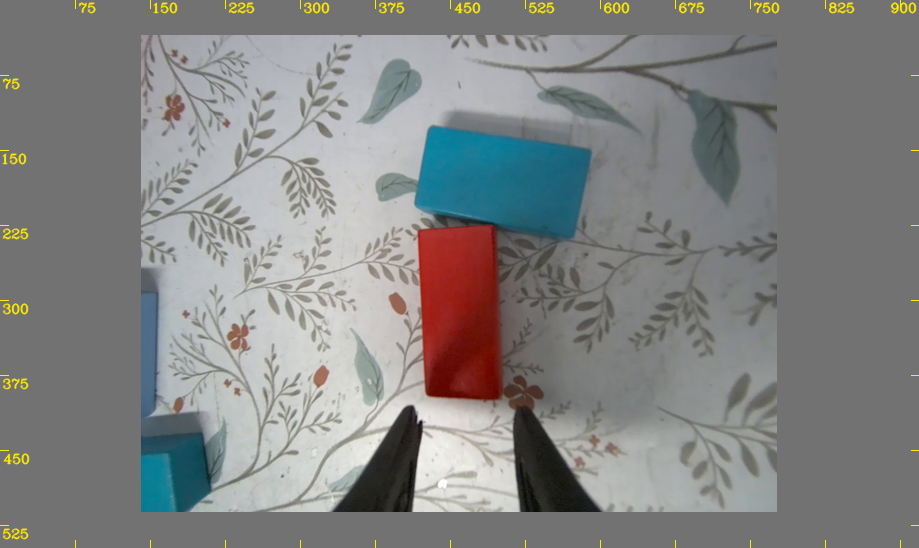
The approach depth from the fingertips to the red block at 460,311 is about 1.7 centimetres.
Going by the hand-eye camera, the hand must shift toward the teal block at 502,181 up.
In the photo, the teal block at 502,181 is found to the right of the gripper.
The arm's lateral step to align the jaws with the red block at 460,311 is 0.4 centimetres left.
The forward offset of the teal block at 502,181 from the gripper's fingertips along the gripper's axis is 3.6 centimetres.
